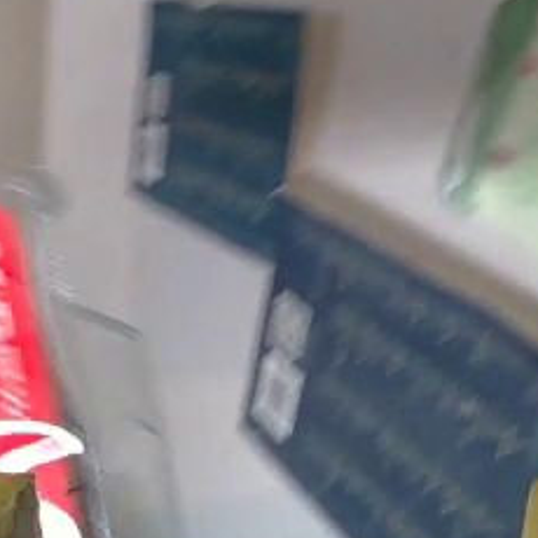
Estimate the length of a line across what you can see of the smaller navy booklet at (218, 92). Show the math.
True size ~ 12.5 cm
Edges: (202, 227), (230, 2)
Apparent size = sqrt((230 - 202)**2 + (227 - 2)**2) = 227 px
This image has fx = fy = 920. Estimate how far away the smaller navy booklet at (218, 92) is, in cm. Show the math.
Depth = focal length * true size / apparent size = 920 * 12.5 / 227 = 50.7 cm
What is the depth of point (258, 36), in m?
0.470
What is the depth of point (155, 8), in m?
0.578
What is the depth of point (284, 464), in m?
0.435
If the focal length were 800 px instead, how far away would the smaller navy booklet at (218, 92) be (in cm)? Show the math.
Depth = focal length * true size / apparent size = 800 * 12.5 / 227 = 44.1 cm
